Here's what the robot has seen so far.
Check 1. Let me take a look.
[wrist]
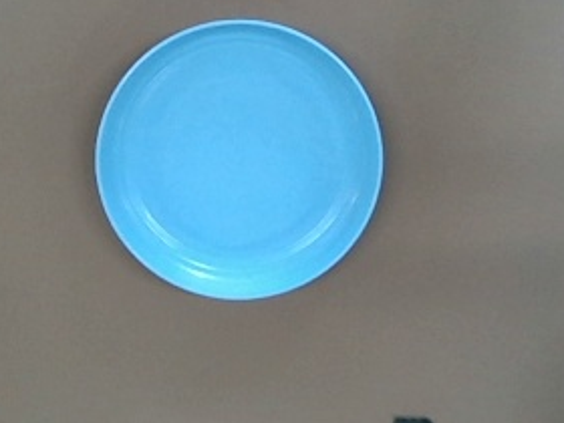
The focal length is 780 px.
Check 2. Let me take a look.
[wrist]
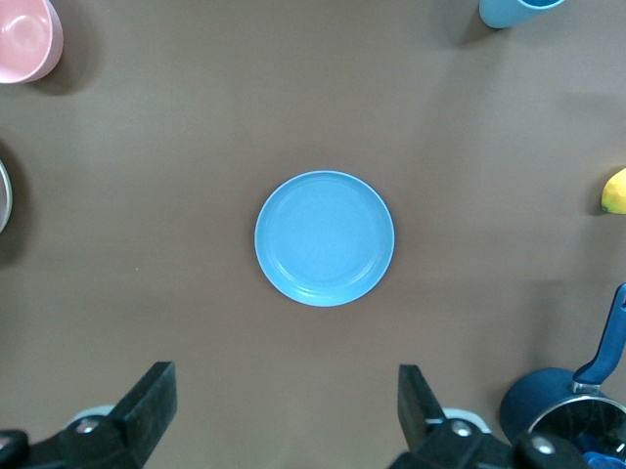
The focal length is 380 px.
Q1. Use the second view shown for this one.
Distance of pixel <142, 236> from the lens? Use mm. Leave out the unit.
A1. 563

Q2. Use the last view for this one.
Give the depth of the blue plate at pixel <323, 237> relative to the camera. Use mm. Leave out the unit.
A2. 553

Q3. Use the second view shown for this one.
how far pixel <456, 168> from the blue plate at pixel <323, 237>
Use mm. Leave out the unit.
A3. 214

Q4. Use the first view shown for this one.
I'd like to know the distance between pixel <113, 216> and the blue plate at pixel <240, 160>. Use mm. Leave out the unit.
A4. 98

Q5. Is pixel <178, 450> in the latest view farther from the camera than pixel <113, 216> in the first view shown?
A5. yes

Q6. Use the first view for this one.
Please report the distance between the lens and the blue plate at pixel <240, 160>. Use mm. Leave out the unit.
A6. 553

